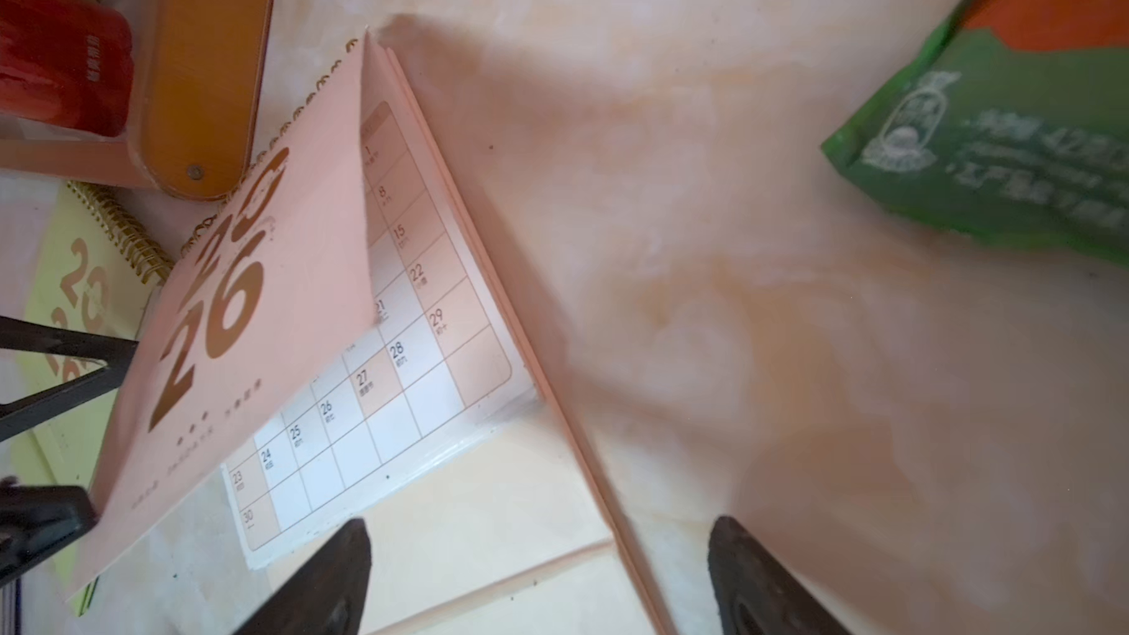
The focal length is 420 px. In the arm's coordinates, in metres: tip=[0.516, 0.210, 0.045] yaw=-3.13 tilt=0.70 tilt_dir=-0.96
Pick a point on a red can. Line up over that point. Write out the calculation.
Red can: at (70, 50)
Spot straight below the gripper: (579, 505)
Error right in the image ≈ -0.261 m
Error up in the image ≈ 0.183 m
Image right, in the arm's axes = (cos(yaw), sin(yaw)) = (cos(-3.13), sin(-3.13)) = (-1.000, -0.012)
Image up, in the arm's axes = (-sin(yaw), cos(yaw)) = (0.012, -1.000)
Move = error right * image right + error up * image up = -0.261 * (-1.000, -0.012) + 0.183 * (0.012, -1.000) = (0.263, -0.180) m
New position = tip + move = (0.516, 0.210) + (0.263, -0.180) = (0.779, 0.030) m
Distance to move = sqrt(0.263^2 + (-0.180)^2) = 0.319 m
Lined up to begin with (within 0.02 m)? 0.319 >= 0.02, so no
